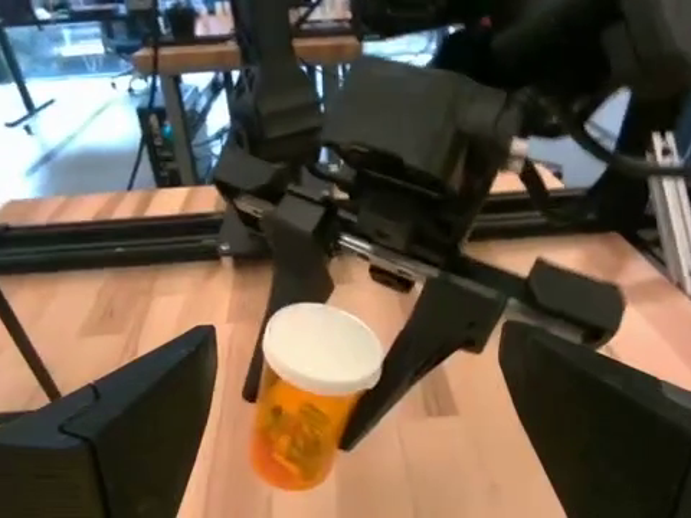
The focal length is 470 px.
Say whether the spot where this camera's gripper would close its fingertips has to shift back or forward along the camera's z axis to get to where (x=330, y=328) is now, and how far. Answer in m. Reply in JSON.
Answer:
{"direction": "forward", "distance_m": 0.068}

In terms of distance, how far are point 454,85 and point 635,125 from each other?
1.309ft

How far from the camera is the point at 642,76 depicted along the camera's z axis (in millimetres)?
165

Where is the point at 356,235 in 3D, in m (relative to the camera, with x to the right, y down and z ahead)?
(0.005, -0.011, 0.215)

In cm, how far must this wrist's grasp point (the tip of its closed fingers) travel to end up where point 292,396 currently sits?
6.1

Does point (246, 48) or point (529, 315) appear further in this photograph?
point (246, 48)

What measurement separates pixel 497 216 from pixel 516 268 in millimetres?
79

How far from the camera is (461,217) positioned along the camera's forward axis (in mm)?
192

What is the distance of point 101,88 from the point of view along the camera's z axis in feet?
12.397

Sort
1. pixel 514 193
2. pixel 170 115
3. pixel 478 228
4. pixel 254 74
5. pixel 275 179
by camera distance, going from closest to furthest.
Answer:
pixel 275 179
pixel 254 74
pixel 478 228
pixel 514 193
pixel 170 115

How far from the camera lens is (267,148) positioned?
41.9 centimetres

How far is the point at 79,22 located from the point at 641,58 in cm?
432.0

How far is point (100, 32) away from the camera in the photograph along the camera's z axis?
139.45 inches

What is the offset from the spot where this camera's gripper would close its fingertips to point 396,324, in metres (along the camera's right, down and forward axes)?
(0.040, 0.036, 0.291)

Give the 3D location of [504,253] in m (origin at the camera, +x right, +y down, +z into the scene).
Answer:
(0.161, -0.005, 0.486)

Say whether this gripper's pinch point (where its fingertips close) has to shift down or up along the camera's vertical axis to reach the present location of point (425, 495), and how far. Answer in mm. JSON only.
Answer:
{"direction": "down", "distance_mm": 120}

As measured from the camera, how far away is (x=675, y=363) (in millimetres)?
361

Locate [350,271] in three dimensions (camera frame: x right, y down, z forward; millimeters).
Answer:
(4, 12, 466)

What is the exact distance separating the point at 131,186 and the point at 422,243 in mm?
2623

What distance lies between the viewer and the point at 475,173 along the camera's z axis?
0.566 ft

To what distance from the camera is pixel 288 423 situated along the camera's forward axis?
0.541 ft

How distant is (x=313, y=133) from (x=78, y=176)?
271.3cm

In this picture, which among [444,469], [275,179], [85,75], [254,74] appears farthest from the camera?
[85,75]

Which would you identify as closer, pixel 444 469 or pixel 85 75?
pixel 444 469

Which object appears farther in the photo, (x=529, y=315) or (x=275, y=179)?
(x=275, y=179)

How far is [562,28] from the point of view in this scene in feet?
0.568

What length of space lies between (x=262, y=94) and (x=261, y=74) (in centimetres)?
1.6
